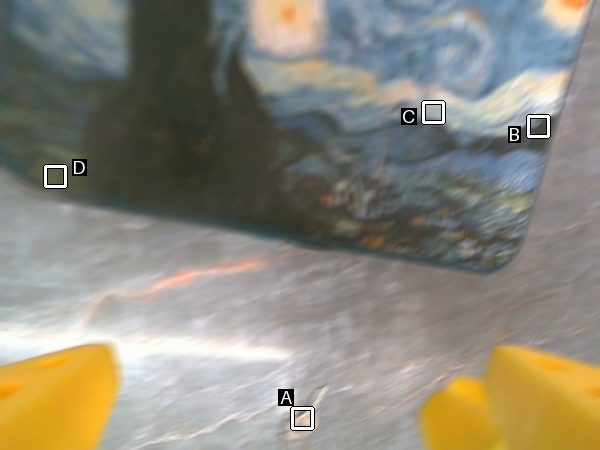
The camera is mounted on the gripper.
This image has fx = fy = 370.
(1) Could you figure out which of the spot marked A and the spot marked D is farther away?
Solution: The spot marked A, I'd say.
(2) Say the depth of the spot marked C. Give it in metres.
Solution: Depth: 0.120 m.
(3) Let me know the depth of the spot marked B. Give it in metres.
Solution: The depth is 0.137 m.
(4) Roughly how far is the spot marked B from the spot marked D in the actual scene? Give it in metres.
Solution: Straight line: 0.159 m.
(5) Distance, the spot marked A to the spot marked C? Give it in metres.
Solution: It comes to 0.179 m.
